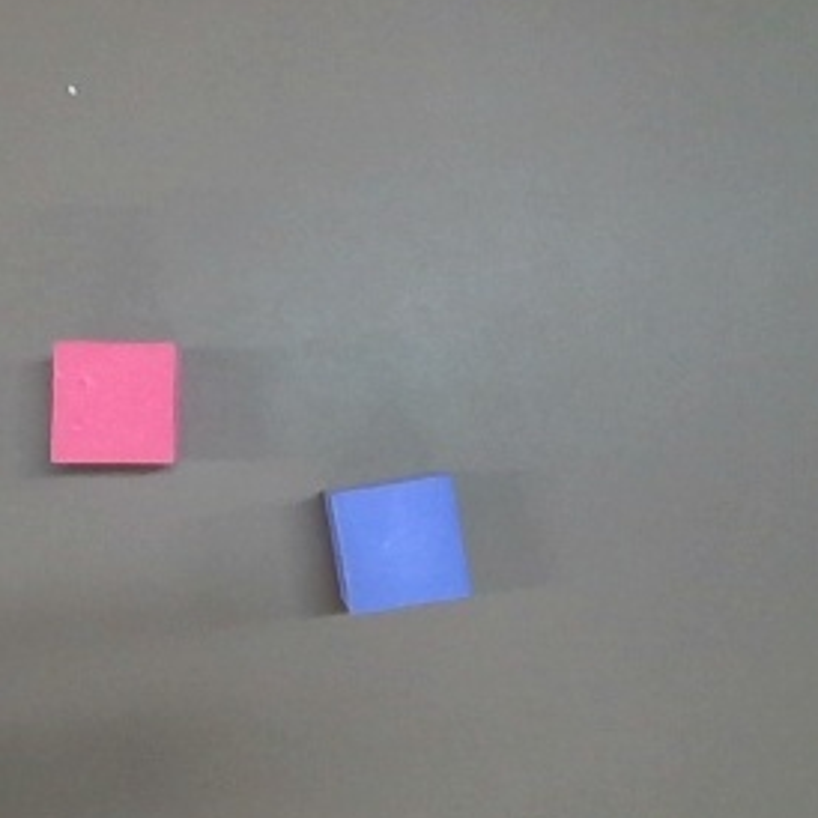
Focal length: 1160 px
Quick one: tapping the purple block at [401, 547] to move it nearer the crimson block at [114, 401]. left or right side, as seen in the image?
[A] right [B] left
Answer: A
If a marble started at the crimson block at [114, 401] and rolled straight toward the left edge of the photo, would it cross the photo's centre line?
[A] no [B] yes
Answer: A
